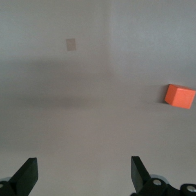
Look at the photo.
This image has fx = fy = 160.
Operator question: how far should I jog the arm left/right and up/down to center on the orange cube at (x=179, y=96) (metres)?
The lateral and vertical move bringing the gripper in line with the orange cube at (x=179, y=96) is 0.223 m right and 0.049 m up.

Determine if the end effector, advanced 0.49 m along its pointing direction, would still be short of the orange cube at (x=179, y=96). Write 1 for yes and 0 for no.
0

